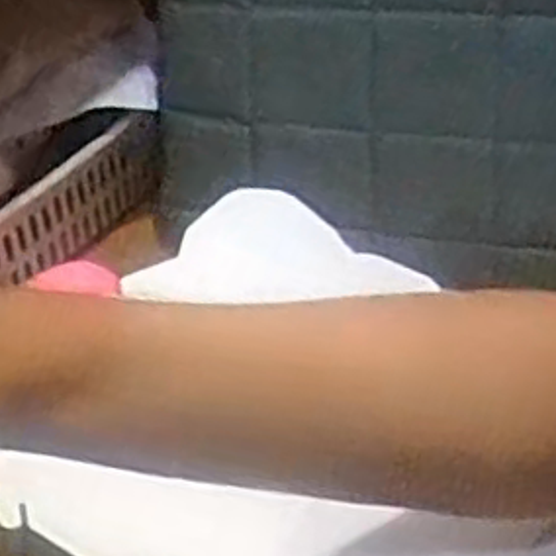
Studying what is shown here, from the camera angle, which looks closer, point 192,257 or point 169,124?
point 192,257

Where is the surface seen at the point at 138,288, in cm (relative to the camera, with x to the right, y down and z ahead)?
(-8.0, 0.6, 65.3)

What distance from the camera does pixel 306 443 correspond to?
375mm

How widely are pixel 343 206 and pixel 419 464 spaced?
0.300m

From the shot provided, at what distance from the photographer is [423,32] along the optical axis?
633 millimetres

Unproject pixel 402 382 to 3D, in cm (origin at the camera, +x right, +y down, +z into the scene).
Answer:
(4.2, 3.6, 38.7)

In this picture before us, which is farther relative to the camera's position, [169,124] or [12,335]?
[169,124]

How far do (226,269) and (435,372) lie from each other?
0.948 ft

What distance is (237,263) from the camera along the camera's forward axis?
0.668 meters

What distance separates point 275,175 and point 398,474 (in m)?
0.317

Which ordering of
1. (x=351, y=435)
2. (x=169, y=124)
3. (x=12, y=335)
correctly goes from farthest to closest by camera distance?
(x=169, y=124)
(x=351, y=435)
(x=12, y=335)

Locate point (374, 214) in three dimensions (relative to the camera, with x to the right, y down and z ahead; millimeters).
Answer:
(58, -38, 673)

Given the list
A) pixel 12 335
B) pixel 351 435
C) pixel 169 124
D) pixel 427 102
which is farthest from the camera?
pixel 169 124

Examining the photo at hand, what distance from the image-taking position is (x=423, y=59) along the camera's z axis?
25.06 inches

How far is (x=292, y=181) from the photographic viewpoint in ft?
2.227

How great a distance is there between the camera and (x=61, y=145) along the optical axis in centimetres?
69.9

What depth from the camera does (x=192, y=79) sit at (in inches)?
27.67

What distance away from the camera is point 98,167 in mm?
719

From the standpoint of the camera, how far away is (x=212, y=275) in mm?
663

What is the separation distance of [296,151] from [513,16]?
152 mm

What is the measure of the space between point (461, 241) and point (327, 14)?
15.4 cm

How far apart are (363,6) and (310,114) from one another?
0.070m

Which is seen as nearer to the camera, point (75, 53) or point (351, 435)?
point (351, 435)
